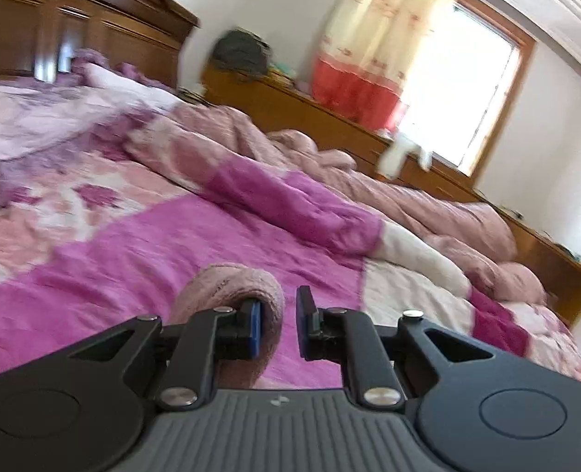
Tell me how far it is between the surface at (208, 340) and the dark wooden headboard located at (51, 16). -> 118 centimeters.
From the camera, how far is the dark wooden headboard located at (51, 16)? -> 71 centimeters.
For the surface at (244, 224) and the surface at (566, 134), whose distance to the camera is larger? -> The surface at (566, 134).
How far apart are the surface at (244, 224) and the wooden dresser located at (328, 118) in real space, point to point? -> 182 centimeters.
